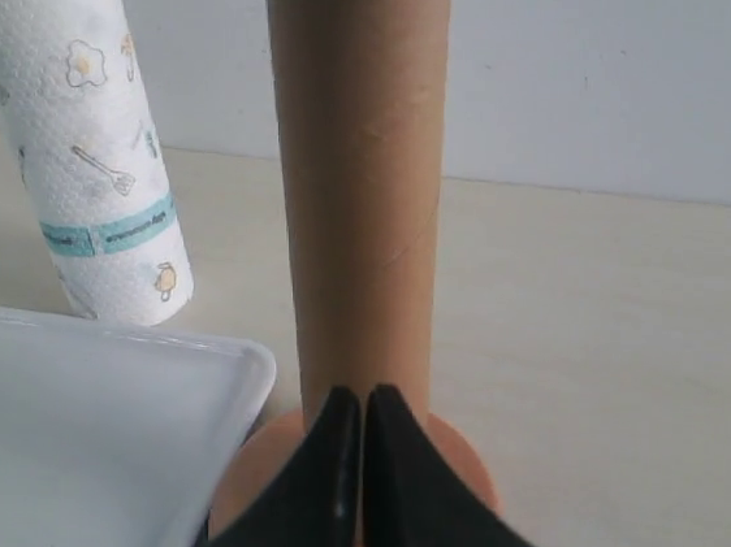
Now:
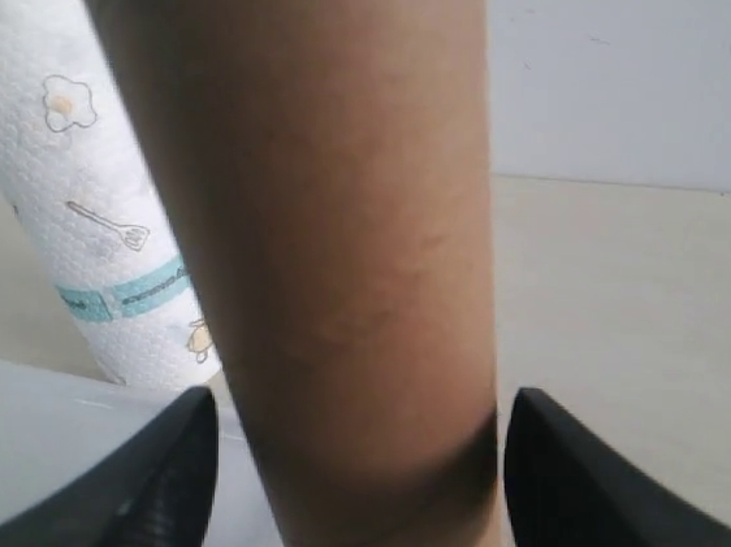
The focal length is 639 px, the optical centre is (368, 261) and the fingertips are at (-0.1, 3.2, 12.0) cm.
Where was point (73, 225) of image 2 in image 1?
[74, 167]
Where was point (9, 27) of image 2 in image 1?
out of view
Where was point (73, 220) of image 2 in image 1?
[75, 163]
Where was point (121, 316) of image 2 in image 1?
[103, 252]
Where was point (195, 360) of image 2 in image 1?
[160, 298]
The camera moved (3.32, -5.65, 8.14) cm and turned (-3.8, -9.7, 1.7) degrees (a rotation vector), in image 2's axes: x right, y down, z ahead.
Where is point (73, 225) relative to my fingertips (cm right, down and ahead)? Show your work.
Same point in image 1: (74, 167)
Lens distortion: small
With the camera's turn undone = (74, 167) rotated by (3.8, 9.7, -1.7) degrees = (191, 137)
Shift in x = 191 - 73 = 118 px
Pixels from centre = 191 - 368 = -177 px
Depth = (focal length * move right - pixels from centre * move ahead) / shift = (639 * 3.32 - (-177) * 8.14) / 118 = (2121.48 - (-1440.78)) / 118 = 3562.26 / 118 = 30.2 cm
Right of the camera = (x - centre x) * depth / focal length = (73 - 368) * 30.2 / 639 = -13.9 cm
Down from the camera = (y - centre y) * depth / focal length = (225 - 261) * 30.2 / 639 = -1.7 cm
Offset = (right, down, depth) - fingertips = (-13.9, -1.7, 30.2) - (-0.1, 3.2, 12.0) = (-13.8, -4.9, 18.2) cm
Between the fingers? no
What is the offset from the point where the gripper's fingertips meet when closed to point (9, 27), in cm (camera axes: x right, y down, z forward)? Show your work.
Same point in image 1: out of view, so can't triangulate
Depth: about 25.1 cm
Right of the camera: about -13.9 cm
Down from the camera: about -9.1 cm
Offset = (right, down, depth) - fingertips = (-13.9, -9.1, 25.1) - (-0.1, 3.2, 12.0) = (-13.8, -12.3, 13.1) cm
Between the fingers? no
